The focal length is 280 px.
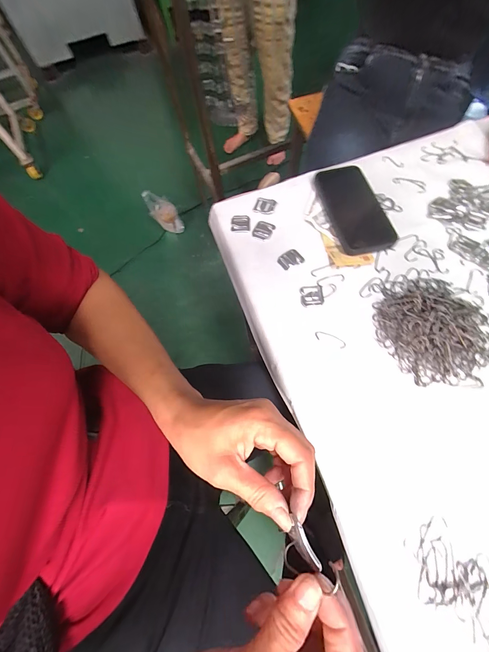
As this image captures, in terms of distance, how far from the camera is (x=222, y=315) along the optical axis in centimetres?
124.6

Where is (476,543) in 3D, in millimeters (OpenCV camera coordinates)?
(232, 216, 277)

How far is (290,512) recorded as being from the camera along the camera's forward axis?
0.610ft

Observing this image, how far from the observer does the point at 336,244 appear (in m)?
0.429

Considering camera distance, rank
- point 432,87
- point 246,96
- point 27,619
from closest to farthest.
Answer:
1. point 27,619
2. point 432,87
3. point 246,96

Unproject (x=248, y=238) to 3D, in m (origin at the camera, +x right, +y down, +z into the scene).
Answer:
(0.006, -0.137, 0.442)

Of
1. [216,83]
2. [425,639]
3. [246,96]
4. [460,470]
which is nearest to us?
[425,639]

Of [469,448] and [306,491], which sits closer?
[306,491]

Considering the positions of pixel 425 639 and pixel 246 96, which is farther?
pixel 246 96

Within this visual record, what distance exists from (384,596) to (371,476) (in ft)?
0.333

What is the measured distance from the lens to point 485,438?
1.032 feet

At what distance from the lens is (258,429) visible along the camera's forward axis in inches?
7.64

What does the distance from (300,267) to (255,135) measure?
185.2 cm

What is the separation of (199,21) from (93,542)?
1.478 m

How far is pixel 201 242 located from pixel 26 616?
56.77 inches

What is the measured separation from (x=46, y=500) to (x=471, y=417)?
1.366ft

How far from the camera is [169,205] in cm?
140.4

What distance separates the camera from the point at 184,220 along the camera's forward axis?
153.2 cm

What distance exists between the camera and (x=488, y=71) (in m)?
0.906

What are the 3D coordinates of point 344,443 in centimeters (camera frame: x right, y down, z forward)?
(11.8, 13.7, 32.9)

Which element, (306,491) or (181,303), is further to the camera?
(181,303)

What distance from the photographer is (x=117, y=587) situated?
0.262 metres

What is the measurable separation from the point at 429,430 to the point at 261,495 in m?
0.245
